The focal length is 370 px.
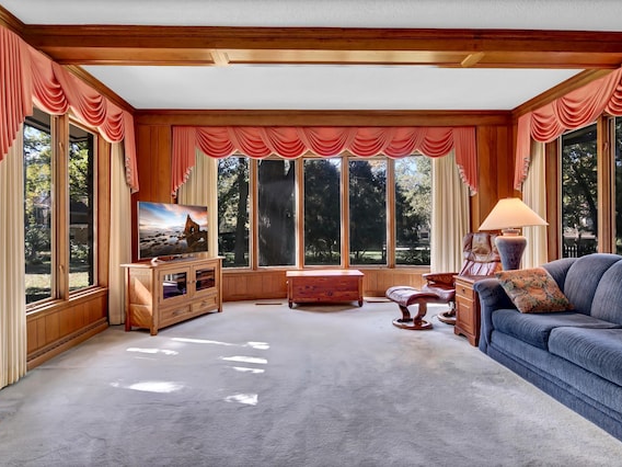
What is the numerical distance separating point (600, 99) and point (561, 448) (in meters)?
3.41

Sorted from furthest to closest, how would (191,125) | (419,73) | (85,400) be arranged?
1. (191,125)
2. (419,73)
3. (85,400)

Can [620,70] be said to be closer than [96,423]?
No

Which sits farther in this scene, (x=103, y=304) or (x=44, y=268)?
(x=103, y=304)

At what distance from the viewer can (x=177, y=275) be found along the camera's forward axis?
4.51 metres

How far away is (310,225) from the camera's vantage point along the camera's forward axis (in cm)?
610

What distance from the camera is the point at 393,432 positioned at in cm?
210

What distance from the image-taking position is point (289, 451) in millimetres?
1920

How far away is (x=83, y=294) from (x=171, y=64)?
2.58 meters

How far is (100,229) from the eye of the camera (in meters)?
4.43

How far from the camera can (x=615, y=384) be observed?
81.0 inches

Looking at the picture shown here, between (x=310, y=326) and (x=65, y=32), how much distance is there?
365 centimetres

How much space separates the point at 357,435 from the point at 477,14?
314 cm

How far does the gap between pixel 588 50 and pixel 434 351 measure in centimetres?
296

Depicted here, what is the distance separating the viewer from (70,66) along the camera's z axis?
3.59m

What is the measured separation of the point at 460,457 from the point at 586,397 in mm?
999

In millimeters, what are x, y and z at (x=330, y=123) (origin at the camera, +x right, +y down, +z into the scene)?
(272, -1577, 5376)

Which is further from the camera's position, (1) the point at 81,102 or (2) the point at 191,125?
(2) the point at 191,125

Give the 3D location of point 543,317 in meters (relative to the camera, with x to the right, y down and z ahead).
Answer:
(1.78, 0.64, 2.90)

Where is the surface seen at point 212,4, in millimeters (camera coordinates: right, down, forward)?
(-729, -1695, 2772)

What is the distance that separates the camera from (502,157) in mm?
5460

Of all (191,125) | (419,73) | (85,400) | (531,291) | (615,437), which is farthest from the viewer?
(191,125)

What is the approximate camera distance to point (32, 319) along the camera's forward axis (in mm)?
3172
